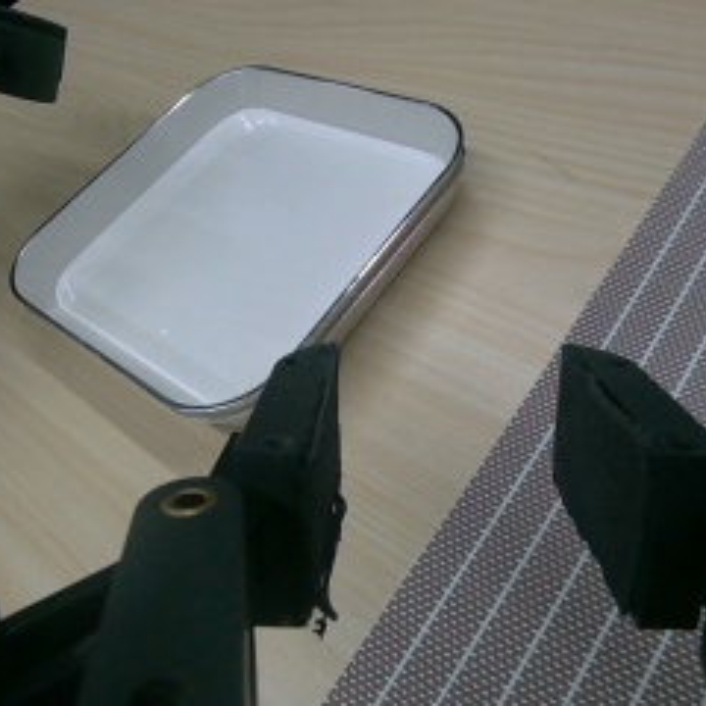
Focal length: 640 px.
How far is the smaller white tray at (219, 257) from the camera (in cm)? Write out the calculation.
Real size ≈ 15.1 cm
Edge pixels: (110, 357), (393, 99)
Apparent size = √((393 - 110)² + (357 - 99)²) = 383 px
Depth = focal length · real size / apparent size = 640 · 15.1 / 383 = 25.2 cm
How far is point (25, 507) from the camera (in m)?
0.22
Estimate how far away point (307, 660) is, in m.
0.17
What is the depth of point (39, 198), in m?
0.33
